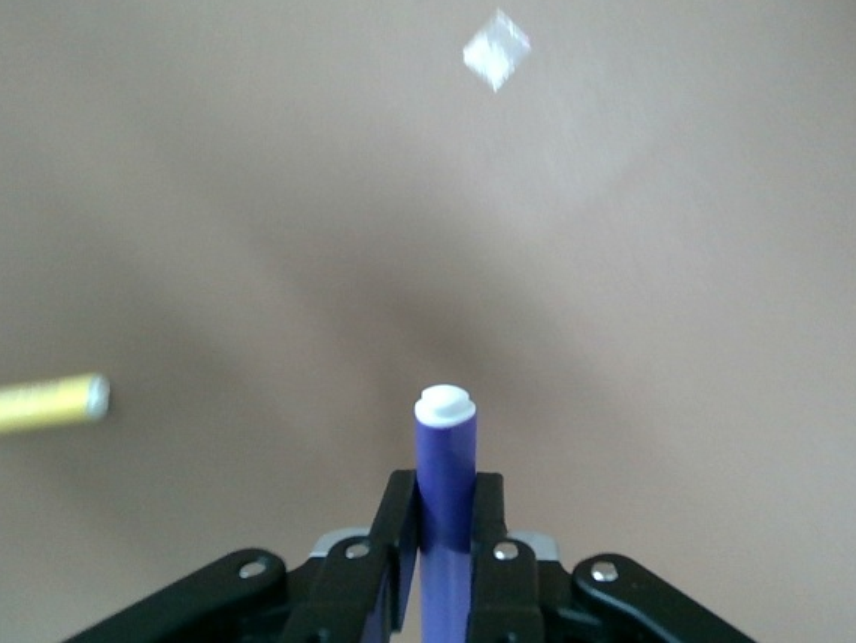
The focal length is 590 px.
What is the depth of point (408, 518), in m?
0.141
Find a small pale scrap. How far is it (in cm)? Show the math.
Position in the image: (495, 51)
Endpoints: (476, 73), (518, 27)
Size in the image = sqrt((518 - 476)**2 + (73 - 27)**2) = 62 px
Actual size ~ 3.2 cm
Depth = focal length * actual size / size in the image = 590 * 3.2 / 62 = 30.5 cm
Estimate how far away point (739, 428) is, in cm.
33.5
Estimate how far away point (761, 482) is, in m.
0.339
